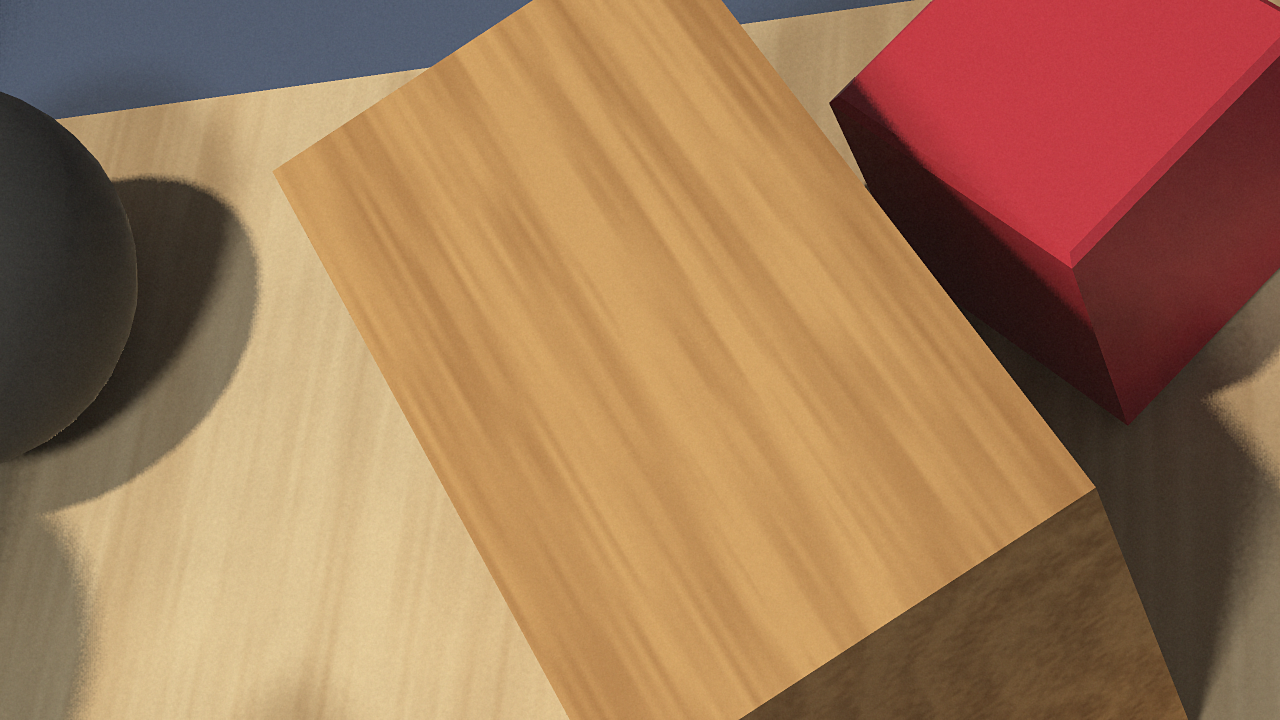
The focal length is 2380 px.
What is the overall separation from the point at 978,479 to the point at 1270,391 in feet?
0.294

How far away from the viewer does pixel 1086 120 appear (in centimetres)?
30.3

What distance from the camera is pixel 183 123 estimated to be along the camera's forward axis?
42.1 cm

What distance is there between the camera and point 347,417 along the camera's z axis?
14.82 inches

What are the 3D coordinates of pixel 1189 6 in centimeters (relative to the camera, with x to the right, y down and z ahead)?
(7.1, -4.6, 30.6)

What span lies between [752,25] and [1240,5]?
103mm

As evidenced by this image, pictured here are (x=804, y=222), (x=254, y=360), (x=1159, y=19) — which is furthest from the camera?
(x=254, y=360)

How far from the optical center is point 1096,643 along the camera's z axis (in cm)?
27.3

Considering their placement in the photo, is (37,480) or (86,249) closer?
(86,249)

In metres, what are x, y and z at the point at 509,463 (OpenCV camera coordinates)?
(-0.015, 0.012, 0.273)

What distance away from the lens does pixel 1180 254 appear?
311 mm

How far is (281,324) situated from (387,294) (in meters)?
0.103

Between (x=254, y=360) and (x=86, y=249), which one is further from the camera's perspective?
(x=254, y=360)

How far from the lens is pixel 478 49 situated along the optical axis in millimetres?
306

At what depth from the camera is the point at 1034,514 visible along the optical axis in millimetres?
247

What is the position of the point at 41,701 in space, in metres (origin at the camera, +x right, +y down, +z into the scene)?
(-0.093, 0.053, 0.369)

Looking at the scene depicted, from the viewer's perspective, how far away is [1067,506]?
24.7 centimetres

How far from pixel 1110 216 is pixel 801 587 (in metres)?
0.073

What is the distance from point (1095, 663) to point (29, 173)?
0.586 ft

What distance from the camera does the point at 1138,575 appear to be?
318 mm

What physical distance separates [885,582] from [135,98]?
22.5 cm

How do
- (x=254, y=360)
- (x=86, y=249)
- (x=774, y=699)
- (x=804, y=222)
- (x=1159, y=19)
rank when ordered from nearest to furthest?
(x=774, y=699), (x=804, y=222), (x=1159, y=19), (x=86, y=249), (x=254, y=360)
